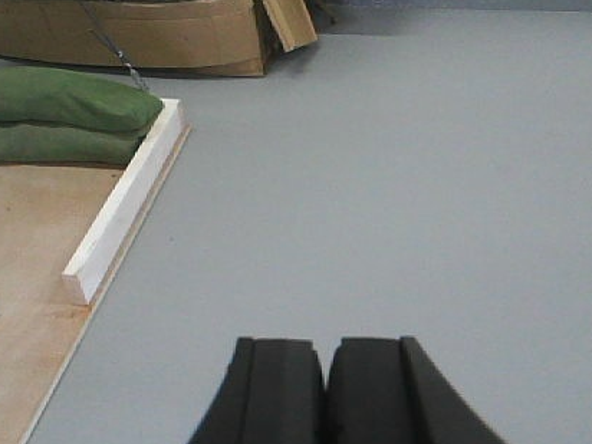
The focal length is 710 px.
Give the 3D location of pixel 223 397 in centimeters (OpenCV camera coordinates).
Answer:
(-1.3, 3.1, 12.6)

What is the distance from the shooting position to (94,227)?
4.712ft

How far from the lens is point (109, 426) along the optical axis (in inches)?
46.58

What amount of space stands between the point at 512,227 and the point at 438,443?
1489 millimetres

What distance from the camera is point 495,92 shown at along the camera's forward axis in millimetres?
1980

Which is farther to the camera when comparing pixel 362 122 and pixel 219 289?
pixel 362 122

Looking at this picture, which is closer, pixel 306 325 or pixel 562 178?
pixel 306 325

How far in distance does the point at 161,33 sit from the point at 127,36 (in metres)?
0.108

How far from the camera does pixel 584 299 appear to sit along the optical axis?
1.351 metres

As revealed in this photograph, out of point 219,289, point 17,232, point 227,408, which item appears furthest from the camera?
point 17,232

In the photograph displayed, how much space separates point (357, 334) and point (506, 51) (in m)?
1.346

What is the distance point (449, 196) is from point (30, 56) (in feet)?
4.493

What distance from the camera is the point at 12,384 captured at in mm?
1246

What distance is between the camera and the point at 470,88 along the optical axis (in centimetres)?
200.7

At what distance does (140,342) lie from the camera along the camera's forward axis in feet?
4.334

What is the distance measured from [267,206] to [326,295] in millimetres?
318

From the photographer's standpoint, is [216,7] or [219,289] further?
[216,7]

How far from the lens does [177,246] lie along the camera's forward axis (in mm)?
1525

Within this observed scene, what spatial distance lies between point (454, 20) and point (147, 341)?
159.3cm

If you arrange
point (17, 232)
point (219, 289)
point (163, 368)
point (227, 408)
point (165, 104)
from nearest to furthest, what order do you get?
point (227, 408), point (163, 368), point (219, 289), point (17, 232), point (165, 104)

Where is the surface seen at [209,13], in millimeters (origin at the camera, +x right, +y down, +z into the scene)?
(-237, -572, 1956)

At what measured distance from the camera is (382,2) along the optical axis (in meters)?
2.473

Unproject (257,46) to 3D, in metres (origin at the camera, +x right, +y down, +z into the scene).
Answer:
(-0.109, -0.507, 2.054)
